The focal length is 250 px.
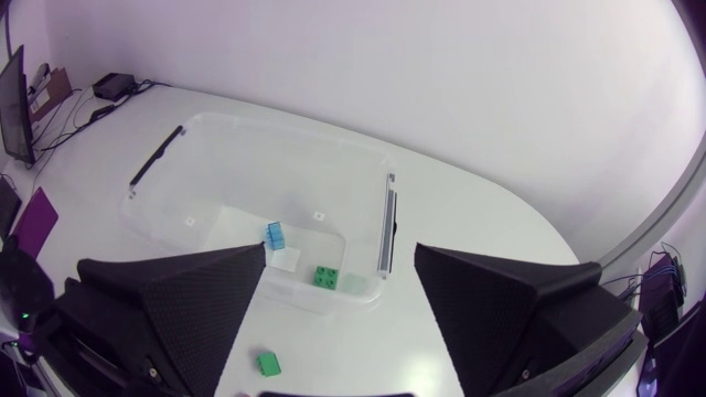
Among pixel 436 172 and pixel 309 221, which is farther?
pixel 436 172

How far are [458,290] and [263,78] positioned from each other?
25.36 inches

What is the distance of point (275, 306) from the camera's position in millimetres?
320

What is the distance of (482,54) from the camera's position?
1.277 feet

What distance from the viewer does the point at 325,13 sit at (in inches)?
16.75

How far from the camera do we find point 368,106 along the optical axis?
0.560m

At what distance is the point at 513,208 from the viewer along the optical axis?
521 millimetres

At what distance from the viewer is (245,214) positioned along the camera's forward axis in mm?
414

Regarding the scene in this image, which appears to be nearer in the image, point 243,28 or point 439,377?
point 439,377

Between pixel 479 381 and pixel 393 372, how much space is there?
0.304 metres

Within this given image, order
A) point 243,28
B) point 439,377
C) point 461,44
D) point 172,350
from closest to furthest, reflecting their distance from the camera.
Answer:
point 172,350 < point 439,377 < point 461,44 < point 243,28

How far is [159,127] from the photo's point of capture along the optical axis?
1.735 ft

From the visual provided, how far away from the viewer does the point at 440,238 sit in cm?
43.8

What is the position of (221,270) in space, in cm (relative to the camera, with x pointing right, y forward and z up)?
(-3.7, 6.7, -2.6)

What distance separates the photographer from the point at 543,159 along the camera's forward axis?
48.9 centimetres

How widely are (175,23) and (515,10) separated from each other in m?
0.845

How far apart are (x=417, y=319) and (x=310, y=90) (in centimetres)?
53.3

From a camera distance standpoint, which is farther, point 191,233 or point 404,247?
point 404,247

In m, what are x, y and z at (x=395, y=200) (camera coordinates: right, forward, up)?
(0.057, 0.268, -0.016)

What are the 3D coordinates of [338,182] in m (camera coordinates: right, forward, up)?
(-0.006, 0.332, 0.004)

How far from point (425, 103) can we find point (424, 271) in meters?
0.492

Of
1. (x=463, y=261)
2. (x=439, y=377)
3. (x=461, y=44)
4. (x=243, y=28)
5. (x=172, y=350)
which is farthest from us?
(x=243, y=28)

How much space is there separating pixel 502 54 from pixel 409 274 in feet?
1.488
